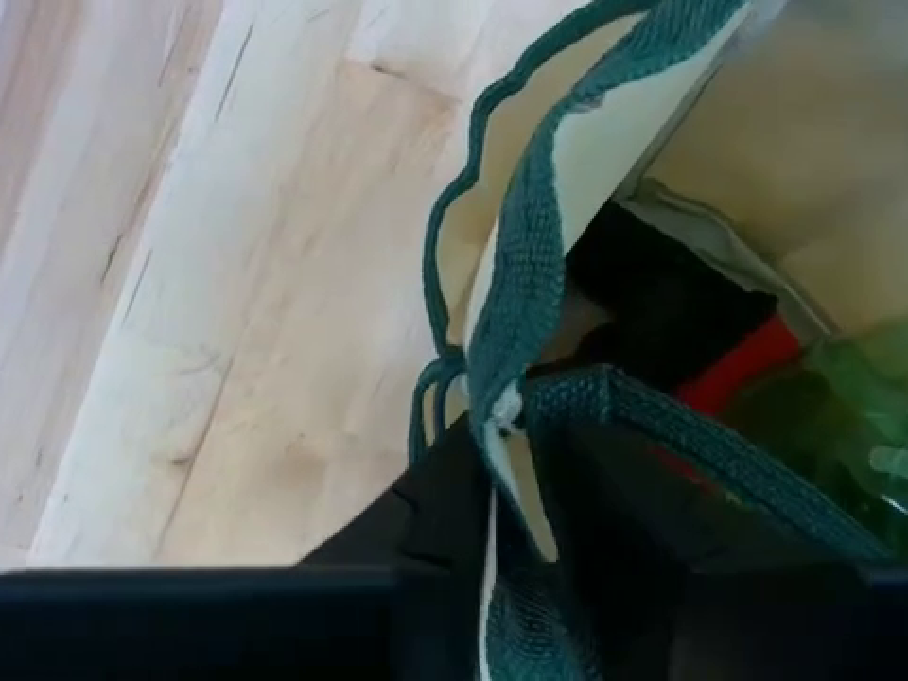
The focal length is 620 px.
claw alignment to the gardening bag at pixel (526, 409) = 0.3 centimeters to the left, 1.4 centimeters up.
